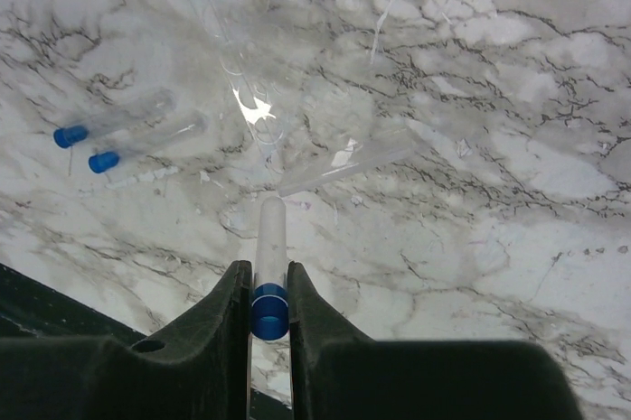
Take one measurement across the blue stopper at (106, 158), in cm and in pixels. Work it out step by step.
Real size ≈ 2.0 cm
Opposite edges: (90, 167), (116, 154)
Size in the image = sqrt((116 - 90)^2 + (167 - 154)^2) = 29 px
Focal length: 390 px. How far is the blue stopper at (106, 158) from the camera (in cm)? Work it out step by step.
Depth = focal length * real size / size in the image = 390 * 2.0 / 29 = 26.9 cm
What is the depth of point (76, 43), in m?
0.231
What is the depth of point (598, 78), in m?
0.195
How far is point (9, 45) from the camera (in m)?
0.238
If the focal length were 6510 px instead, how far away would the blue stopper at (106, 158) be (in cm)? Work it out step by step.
Depth = focal length * real size / size in the image = 6510 * 2.0 / 29 = 449.0 cm
